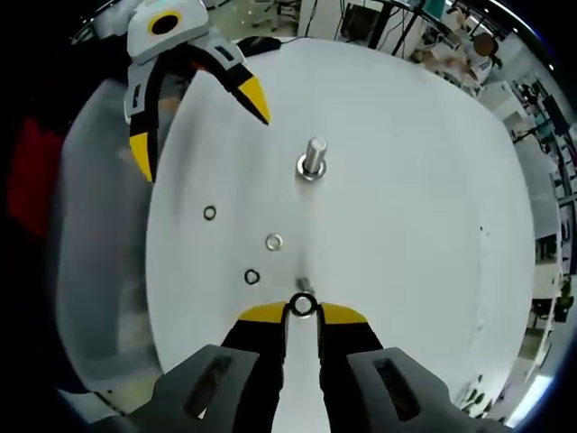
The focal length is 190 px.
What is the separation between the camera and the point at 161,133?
24.9cm

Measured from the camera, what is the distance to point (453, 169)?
26.8cm

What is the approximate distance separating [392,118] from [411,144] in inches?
2.30

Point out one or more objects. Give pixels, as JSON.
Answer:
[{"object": "small washer", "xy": [304, 306]}]

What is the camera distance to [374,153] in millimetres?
256

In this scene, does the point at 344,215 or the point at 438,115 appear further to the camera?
the point at 438,115

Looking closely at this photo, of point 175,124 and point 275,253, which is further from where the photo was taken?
point 175,124

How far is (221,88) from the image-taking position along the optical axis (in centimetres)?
26.8

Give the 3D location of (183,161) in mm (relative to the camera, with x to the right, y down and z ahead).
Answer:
(-165, -87, 238)

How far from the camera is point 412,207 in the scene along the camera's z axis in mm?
244

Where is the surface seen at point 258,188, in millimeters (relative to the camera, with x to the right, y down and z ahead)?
(-46, -40, 235)

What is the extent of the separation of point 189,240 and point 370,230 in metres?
0.23

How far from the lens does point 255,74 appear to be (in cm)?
27.8

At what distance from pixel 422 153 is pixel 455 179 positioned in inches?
3.65

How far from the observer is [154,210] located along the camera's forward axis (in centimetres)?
22.3

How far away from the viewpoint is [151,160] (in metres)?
0.13

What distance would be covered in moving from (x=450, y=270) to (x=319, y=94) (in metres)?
0.37
